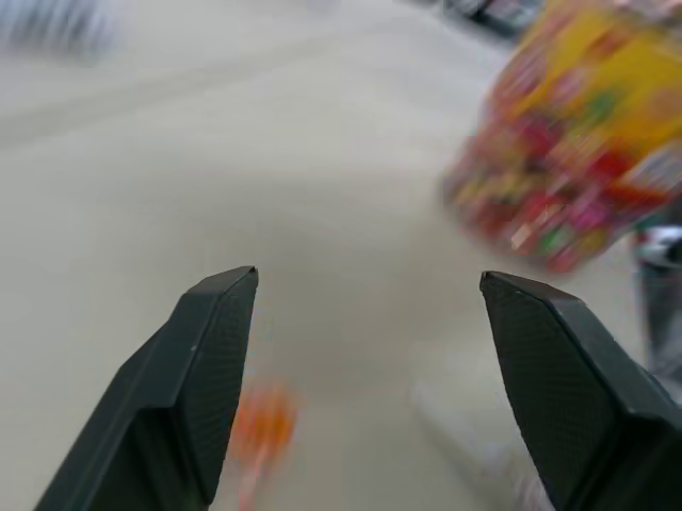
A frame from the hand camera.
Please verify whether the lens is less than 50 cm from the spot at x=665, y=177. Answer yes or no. Yes
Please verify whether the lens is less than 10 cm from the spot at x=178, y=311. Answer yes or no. Yes
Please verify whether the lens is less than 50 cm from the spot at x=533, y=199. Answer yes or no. Yes
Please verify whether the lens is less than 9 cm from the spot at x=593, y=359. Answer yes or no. Yes
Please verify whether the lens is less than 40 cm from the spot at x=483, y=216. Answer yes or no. Yes
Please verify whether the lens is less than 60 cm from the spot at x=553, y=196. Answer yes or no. Yes
